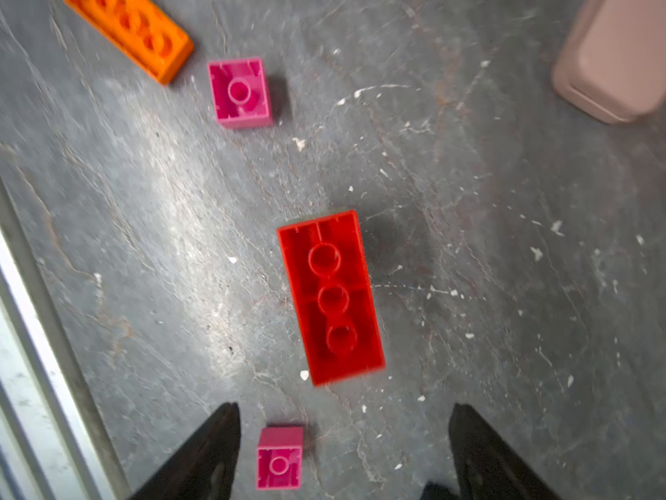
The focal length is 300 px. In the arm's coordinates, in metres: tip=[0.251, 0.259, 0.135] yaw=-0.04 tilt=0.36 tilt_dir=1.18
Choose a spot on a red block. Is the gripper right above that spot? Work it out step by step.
Red block: pixel (320, 243)
Where the gripper would land: (343, 368)
Error right in the image ~ -0.010 m
Error up in the image ~ 0.050 m
Image right, in the arm's axes = (cos(yaw), sin(yaw)) = (cos(-0.04), sin(-0.04)) = (0.999, -0.040)
Image up, in the arm's axes = (-sin(yaw), cos(yaw)) = (0.040, 0.999)
Move = error right * image right + error up * image up = -0.010 * (0.999, -0.040) + 0.050 * (0.040, 0.999) = (-0.008, 0.050) m
New position = tip + move = (0.251, 0.259) + (-0.008, 0.050) = (0.243, 0.309) m
Length of the move = sqrt((-0.008)**2 + 0.050**2) = 0.051 m
Lined up (within 0.02 m)? 0.051 >= 0.02, so no
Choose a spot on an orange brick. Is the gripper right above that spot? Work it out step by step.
Orange brick: pixel (111, 4)
Where the gripper would land: (343, 368)
Error right in the image ~ -0.128 m
Error up in the image ~ 0.171 m
Image right, in the arm's axes = (cos(yaw), sin(yaw)) = (cos(-0.04), sin(-0.04)) = (0.999, -0.040)
Image up, in the arm's axes = (-sin(yaw), cos(yaw)) = (0.040, 0.999)
Move = error right * image right + error up * image up = -0.128 * (0.999, -0.040) + 0.171 * (0.040, 0.999) = (-0.121, 0.176) m
New position = tip + move = (0.251, 0.259) + (-0.121, 0.176) = (0.130, 0.435) m
Length of the move = sqrt((-0.121)**2 + 0.176**2) = 0.214 m
Lined up (within 0.02 m)? 0.214 >= 0.02, so no
